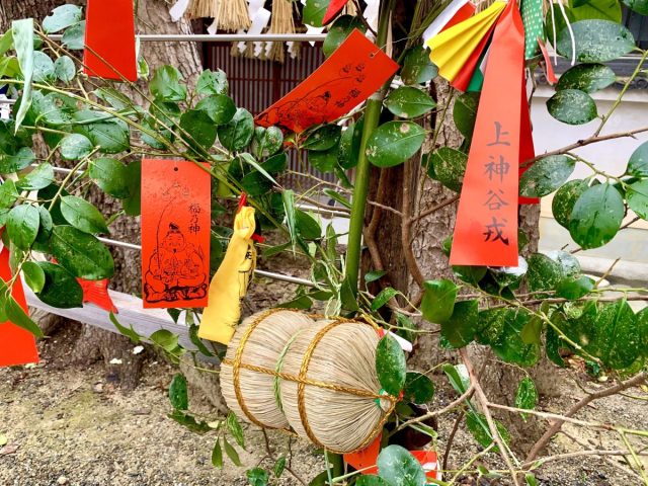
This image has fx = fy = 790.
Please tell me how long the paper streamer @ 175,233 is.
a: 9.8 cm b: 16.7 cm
b
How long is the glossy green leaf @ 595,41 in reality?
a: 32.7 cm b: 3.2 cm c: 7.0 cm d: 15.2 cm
c
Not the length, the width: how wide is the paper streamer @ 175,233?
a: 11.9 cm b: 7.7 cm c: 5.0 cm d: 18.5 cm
b
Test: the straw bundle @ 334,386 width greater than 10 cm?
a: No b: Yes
b
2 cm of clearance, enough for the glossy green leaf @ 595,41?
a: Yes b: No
b
